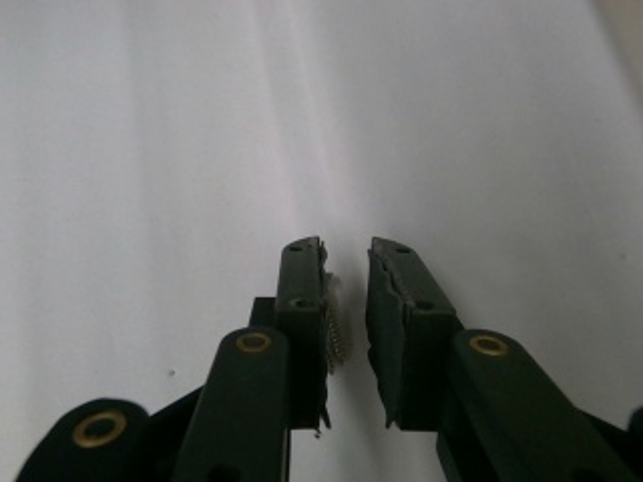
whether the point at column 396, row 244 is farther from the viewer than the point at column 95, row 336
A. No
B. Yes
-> A.
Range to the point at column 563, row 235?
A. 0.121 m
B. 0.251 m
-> A.
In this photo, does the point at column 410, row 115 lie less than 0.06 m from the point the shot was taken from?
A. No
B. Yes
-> A.
